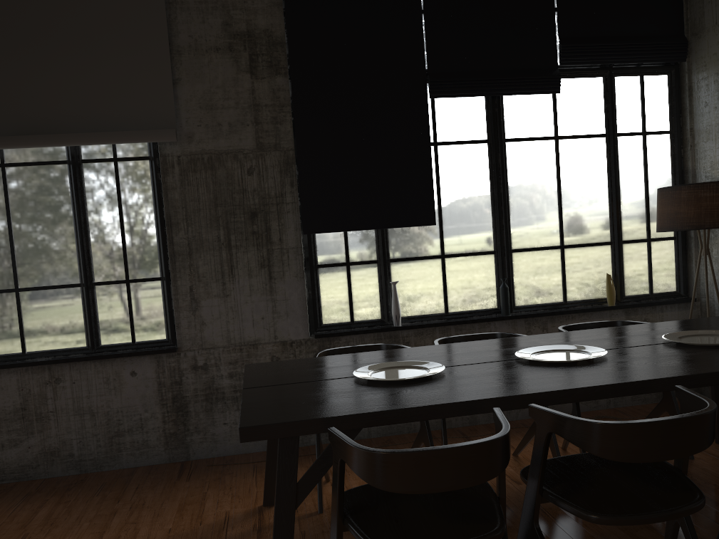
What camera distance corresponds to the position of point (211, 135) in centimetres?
542

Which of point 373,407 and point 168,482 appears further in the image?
point 168,482

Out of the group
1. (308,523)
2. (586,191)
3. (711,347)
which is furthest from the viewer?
(586,191)

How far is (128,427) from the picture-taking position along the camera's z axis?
17.6 ft

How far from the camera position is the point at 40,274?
5321mm

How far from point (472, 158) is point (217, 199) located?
2348 millimetres

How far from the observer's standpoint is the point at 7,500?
480 cm

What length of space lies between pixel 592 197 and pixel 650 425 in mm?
4066

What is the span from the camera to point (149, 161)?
17.9ft

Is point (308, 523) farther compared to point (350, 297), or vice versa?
point (350, 297)

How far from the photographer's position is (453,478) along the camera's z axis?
2.31 metres

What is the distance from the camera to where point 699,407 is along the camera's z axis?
2.71m

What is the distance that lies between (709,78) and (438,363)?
423 cm

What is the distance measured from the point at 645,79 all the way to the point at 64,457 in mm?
6338

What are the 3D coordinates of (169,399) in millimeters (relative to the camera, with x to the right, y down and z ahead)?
(-1633, 1118, 5411)

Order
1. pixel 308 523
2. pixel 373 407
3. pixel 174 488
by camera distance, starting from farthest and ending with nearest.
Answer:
pixel 174 488 > pixel 308 523 > pixel 373 407

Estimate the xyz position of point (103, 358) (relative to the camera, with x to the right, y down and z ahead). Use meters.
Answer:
(-2.14, 0.75, 5.27)

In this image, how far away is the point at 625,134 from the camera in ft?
20.1

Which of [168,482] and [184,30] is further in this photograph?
[184,30]

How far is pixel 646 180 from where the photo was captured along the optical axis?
618 centimetres

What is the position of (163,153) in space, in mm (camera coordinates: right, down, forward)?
(-1652, -978, 5362)

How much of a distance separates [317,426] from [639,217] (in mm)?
4656

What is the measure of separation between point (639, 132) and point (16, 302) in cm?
587
